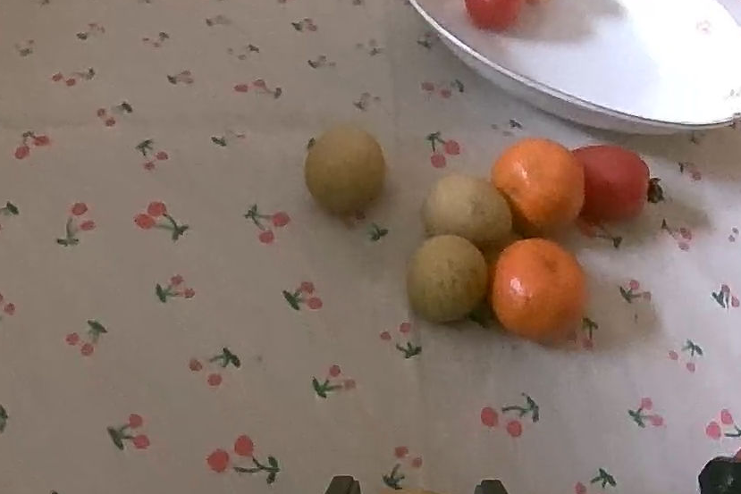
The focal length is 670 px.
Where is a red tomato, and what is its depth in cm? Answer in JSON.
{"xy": [614, 175], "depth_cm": 23.6}
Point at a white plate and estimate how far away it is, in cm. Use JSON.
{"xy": [629, 46], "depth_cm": 31.8}
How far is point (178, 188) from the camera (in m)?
0.22
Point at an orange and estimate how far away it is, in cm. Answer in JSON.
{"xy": [540, 288], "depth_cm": 20.2}
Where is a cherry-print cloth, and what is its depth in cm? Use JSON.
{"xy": [48, 300], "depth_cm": 19.0}
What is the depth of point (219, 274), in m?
0.21
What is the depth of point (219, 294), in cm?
20.5
